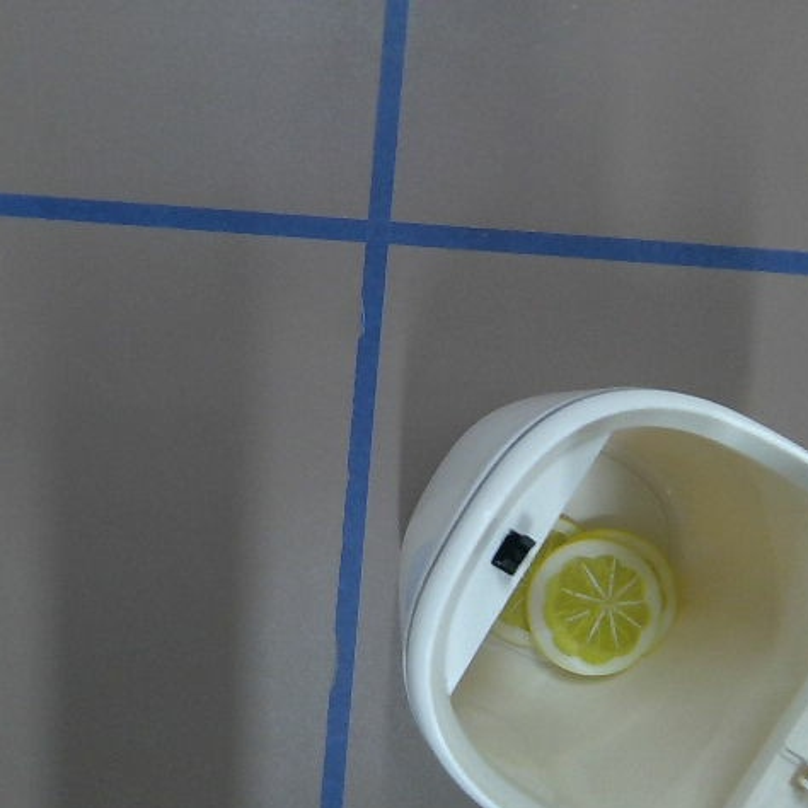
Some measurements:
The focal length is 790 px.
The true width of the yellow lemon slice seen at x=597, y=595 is 5.7 cm.
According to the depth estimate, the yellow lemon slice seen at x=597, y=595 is 33.6 cm from the camera.
